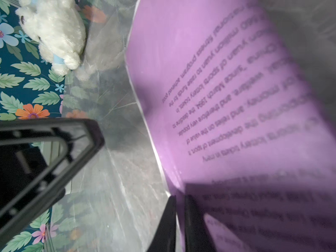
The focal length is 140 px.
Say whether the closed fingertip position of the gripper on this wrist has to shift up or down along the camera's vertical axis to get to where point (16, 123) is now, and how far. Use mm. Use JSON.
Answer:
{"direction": "up", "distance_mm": 49}

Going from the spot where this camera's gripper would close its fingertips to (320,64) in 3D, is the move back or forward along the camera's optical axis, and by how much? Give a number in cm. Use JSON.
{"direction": "back", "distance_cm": 4.1}

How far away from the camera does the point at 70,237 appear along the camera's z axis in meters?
0.303

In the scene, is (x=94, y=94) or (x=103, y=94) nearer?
(x=103, y=94)

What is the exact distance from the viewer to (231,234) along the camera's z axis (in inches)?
2.87

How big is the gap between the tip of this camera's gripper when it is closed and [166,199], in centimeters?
2.1

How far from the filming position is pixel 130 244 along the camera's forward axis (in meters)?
0.146

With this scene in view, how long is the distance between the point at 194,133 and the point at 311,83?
6.0 cm

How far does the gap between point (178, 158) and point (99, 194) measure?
0.167m

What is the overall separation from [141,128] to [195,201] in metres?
0.087

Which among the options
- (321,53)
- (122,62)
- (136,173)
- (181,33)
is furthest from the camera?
(122,62)

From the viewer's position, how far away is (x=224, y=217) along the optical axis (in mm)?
76

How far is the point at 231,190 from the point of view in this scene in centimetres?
7.2

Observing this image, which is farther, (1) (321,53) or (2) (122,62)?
(2) (122,62)

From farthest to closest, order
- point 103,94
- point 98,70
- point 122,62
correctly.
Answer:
1. point 98,70
2. point 103,94
3. point 122,62

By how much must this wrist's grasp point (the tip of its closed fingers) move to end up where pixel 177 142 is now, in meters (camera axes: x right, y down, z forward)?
(0.000, -0.037, 0.010)

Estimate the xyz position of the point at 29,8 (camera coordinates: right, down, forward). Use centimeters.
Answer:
(-28.4, -22.5, 30.3)

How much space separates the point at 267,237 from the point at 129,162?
133mm

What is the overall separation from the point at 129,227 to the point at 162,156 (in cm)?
8.7

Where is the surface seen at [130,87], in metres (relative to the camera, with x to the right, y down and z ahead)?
(-0.045, -0.044, 0.173)

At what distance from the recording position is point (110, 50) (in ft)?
0.765

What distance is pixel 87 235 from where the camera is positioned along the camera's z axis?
0.234 m

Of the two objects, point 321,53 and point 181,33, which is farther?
point 181,33

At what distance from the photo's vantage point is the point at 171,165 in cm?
11.1

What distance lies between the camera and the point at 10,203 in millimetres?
75

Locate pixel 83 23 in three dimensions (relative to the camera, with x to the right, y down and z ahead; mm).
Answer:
(-201, -230, 345)

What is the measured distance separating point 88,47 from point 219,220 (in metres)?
0.401
